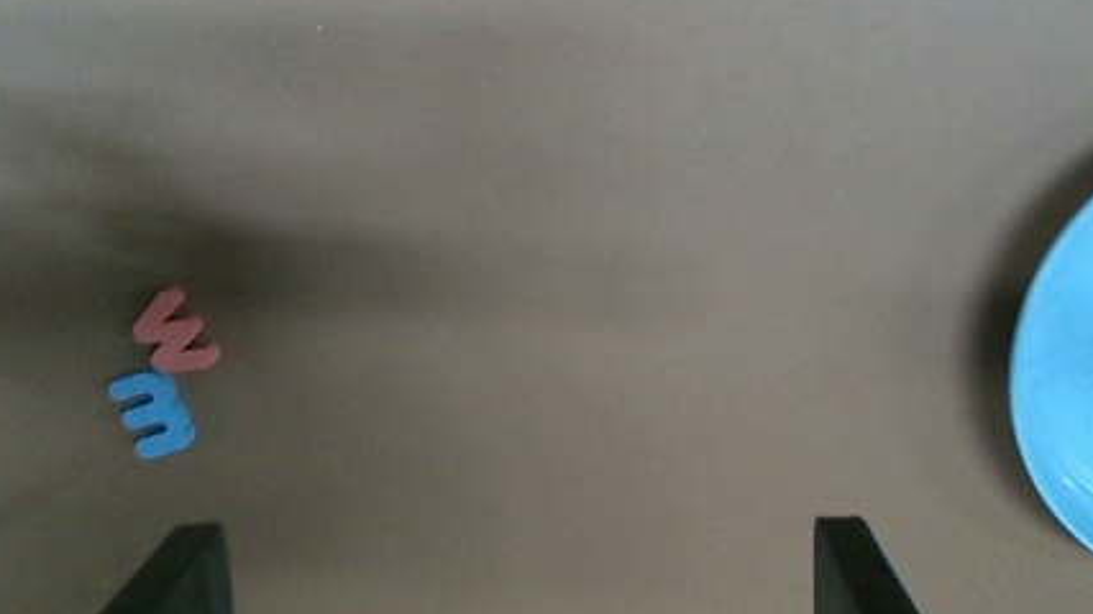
- Centring the blue letter at (157, 410) horizontally in the frame: does it need to travel right or left? Format: JSON
- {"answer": "right"}
- Is the blue letter at (157, 410) too wide for the jaws at an opening of 12 millimetres? Format: JSON
- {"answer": true}
